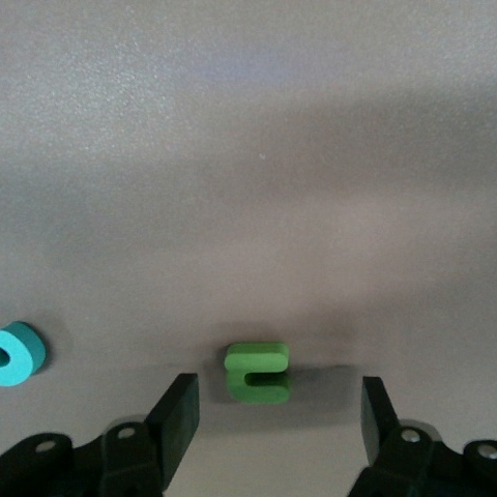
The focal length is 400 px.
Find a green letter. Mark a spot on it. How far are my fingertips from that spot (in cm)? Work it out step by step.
Where the fingertips would meet: at (279, 404), depth ≈ 16.4 cm
Green letter: at (259, 372), depth ≈ 15.7 cm
Forward = object depth − fingertip depth = 15.7 − 16.4 = -0.7 cm
Right of the fingertips ≈ -0.7 cm
Down from the fingertips ≈ -1.5 cm
Distance = √(forward² + right² + down²) = √((-0.7)² + (-0.7)² + (-1.5)²) = 1.8 cm
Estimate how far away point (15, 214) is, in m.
0.140
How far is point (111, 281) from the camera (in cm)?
14.7
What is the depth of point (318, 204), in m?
0.138
